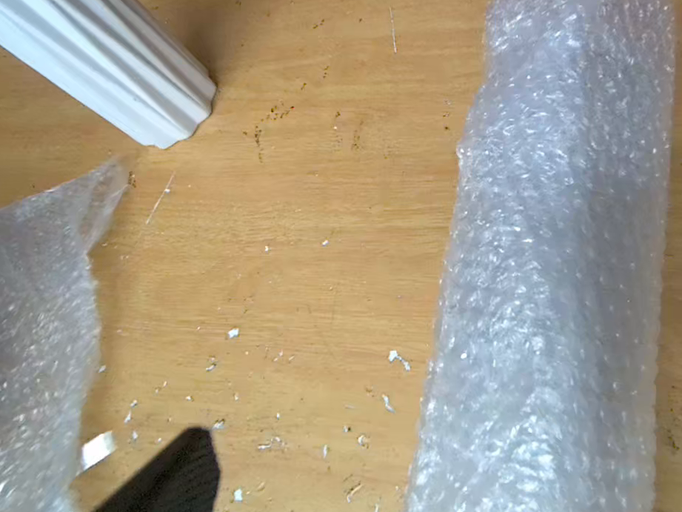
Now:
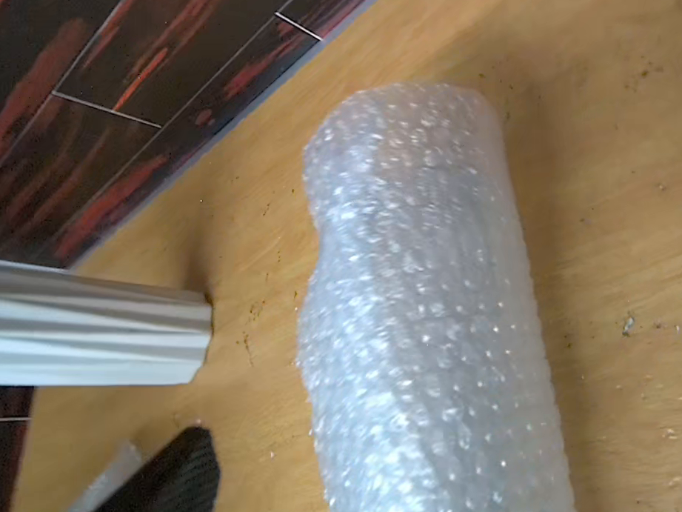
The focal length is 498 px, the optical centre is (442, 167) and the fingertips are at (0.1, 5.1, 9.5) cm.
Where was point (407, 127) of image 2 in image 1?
[638, 0]
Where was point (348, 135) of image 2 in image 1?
out of view
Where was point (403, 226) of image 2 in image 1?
[621, 81]
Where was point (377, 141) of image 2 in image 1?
out of view
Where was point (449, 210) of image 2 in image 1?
[652, 88]
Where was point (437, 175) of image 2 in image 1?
[647, 54]
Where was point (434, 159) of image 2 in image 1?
[648, 40]
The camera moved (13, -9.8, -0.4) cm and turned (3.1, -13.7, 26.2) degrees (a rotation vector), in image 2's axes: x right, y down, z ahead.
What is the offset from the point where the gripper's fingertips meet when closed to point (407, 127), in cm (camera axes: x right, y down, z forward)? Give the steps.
In image 1: (638, 0)
Lens distortion: small
With the camera's turn undone = (638, 0) rotated by (-3.1, 13.7, -26.2) degrees = (679, -91)
Disparity in x = 679 - 407 = 272 px
Pixels from centre = 679 - 442 = 237 px
Depth = (focal length × move right - pixels from centre × move ahead) / disparity = (498 × 13 - 237 × (-0.4)) / 272 = (6474 - (-94.8)) / 272 = 6568.8 / 272 = 24.2 cm
Right of the camera = (x - centre x) × depth / focal length = (407 - 442) × 24.2 / 498 = -1.7 cm
Down from the camera = (y - centre y) × depth / focal length = (127 - 167) × 24.2 / 498 = -1.9 cm
From the fingertips = (right, down, depth) - fingertips = (-1.7, -1.9, 24.2) - (0.1, 5.1, 9.5) = (-1.8, -7.0, 14.7) cm
Between the fingers? no
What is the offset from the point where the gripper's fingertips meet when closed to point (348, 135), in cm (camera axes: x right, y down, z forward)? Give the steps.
In image 1: out of view, so can't triangulate
Estimated depth ≈ 24.2 cm
Right of the camera = (x - centre x) × depth / focal length = (348 - 442) × 24.2 / 498 = -4.6 cm
Down from the camera = (y - centre y) × depth / focal length = (135 - 167) × 24.2 / 498 = -1.6 cm
From the fingertips = (right, down, depth) - fingertips = (-4.6, -1.6, 24.2) - (0.1, 5.1, 9.5) = (-4.7, -6.7, 14.7) cm
Between the fingers? no
